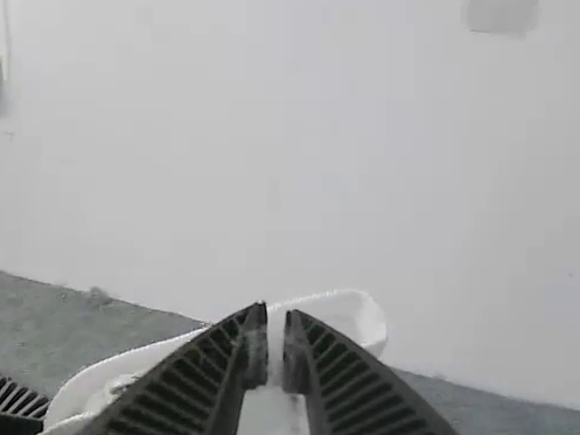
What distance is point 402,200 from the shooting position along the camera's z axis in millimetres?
486

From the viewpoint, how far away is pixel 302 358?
0.365ft

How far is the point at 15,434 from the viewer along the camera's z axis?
0.174m

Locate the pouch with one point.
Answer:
(343, 310)

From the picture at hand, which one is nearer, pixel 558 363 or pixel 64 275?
pixel 558 363

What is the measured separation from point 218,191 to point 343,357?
0.456 meters

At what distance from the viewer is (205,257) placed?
57.3cm

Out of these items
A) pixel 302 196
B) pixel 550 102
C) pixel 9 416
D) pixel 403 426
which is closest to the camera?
pixel 403 426

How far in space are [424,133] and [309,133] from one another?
0.108 metres

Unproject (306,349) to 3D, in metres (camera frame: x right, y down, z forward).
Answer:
(0.003, 0.028, 0.111)

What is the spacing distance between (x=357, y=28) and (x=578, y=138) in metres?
0.207

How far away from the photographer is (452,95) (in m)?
0.448

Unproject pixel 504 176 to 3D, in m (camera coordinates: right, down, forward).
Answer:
(0.186, -0.035, 0.448)

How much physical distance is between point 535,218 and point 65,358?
0.443m

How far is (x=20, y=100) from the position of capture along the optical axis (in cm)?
59.7

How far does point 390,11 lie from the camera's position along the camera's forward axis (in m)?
0.451

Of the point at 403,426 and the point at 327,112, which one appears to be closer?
the point at 403,426

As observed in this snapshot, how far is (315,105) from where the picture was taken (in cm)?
49.3
